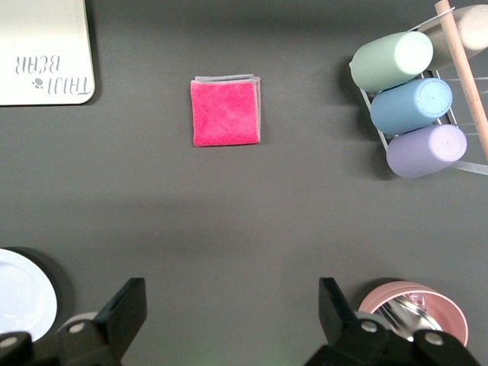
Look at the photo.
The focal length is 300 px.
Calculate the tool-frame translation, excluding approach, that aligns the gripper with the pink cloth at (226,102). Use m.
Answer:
0.021 metres left and 0.160 metres up.
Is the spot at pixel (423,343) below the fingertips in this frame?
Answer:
Yes.
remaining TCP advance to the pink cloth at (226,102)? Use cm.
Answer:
37.1 centimetres.
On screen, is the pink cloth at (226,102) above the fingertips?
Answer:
Yes.
